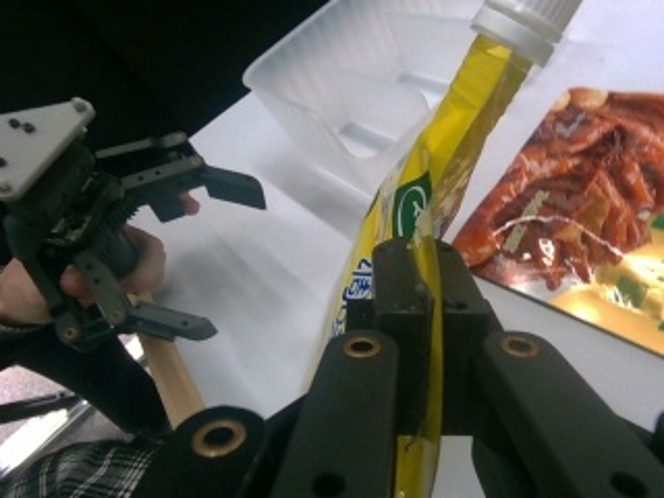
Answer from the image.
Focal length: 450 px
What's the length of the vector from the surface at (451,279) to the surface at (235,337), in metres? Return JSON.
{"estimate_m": 0.249}

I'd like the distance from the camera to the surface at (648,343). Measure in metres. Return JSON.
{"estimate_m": 0.188}

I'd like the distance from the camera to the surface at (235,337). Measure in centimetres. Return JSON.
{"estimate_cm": 31.5}

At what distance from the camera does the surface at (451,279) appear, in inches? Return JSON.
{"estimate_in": 3.5}

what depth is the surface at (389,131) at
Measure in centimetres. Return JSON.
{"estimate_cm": 37.8}

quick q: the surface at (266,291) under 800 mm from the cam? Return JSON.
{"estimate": true}

